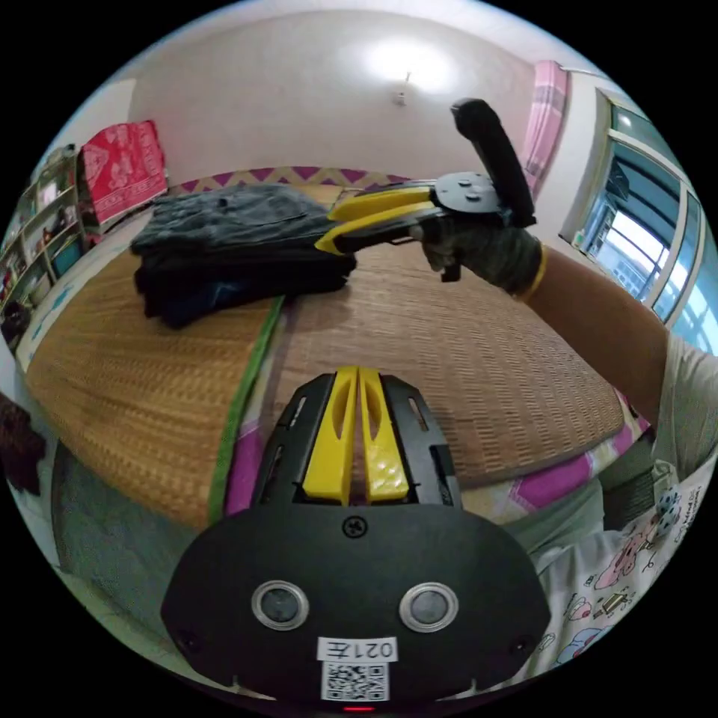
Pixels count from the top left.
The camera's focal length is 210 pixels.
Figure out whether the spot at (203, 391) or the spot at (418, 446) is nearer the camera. spot at (418, 446)
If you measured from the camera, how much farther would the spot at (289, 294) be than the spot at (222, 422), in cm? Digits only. 15.6
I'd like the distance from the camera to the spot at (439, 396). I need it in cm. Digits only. 27.5
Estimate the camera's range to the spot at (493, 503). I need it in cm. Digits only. 19.3
